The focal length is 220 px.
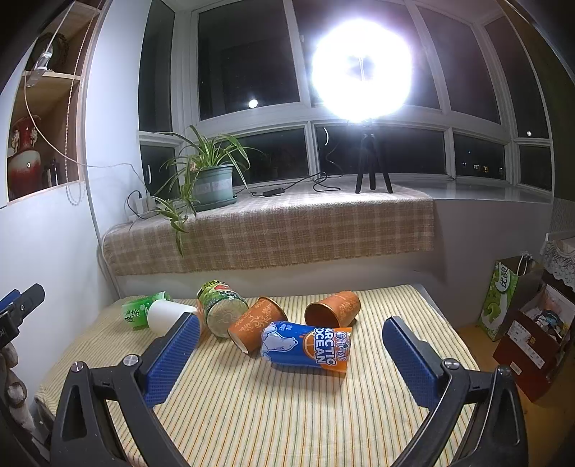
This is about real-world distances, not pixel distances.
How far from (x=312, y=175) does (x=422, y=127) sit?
0.818 m

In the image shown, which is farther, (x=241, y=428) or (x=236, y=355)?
(x=236, y=355)

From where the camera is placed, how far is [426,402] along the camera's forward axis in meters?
0.053

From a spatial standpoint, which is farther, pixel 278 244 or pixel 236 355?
pixel 278 244

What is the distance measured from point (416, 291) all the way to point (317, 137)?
1.051 metres

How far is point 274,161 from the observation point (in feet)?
4.116

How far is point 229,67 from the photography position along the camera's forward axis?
1051 millimetres

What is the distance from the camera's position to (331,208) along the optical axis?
18.37 inches

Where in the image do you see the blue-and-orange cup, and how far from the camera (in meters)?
(306,345), 0.280 meters

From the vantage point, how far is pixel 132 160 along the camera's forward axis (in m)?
0.706

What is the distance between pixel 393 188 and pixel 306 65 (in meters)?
1.048

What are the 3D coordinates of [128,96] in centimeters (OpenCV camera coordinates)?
(-71.0, -68.1, 60.9)

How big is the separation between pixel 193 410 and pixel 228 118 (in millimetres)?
1405

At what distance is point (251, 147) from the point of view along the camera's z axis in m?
1.243

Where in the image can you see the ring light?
(361, 70)

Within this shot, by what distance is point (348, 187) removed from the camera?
66.6 centimetres

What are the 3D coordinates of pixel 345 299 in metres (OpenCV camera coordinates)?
(0.103, 0.089, 0.373)

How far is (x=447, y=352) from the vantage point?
25.9 cm

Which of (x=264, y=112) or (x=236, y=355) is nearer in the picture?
(x=236, y=355)
